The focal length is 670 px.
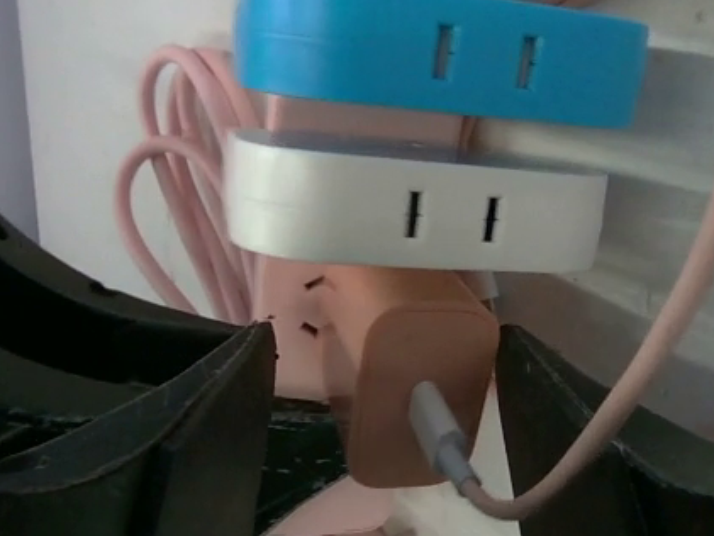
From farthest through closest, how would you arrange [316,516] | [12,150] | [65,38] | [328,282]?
[12,150] → [65,38] → [316,516] → [328,282]

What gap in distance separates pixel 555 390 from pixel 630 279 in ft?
0.180

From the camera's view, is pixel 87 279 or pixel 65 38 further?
pixel 65 38

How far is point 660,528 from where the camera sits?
0.057 m

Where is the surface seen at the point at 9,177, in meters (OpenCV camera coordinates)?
(-0.287, -0.075, 0.562)

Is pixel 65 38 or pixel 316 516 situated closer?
pixel 316 516

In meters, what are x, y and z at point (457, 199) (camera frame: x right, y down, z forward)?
(0.015, -0.011, 0.102)

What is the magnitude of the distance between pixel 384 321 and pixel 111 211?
33.2 centimetres

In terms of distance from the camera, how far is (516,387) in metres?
0.123

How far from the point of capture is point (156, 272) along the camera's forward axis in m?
0.293

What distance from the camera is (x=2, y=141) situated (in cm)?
55.0

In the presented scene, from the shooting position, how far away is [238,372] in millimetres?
119

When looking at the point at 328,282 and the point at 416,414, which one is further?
the point at 328,282

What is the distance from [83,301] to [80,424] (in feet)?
0.162

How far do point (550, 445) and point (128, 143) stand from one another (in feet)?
1.063

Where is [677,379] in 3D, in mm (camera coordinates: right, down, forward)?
(68, 24, 138)

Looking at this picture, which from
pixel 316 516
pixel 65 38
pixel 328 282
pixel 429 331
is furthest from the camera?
pixel 65 38

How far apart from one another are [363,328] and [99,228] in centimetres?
35.8

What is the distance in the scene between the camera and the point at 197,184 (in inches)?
10.58

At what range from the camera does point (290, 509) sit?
0.539 ft

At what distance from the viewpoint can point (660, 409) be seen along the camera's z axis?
5.62 inches

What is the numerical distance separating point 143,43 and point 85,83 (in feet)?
0.326

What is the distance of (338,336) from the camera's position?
14.1 cm
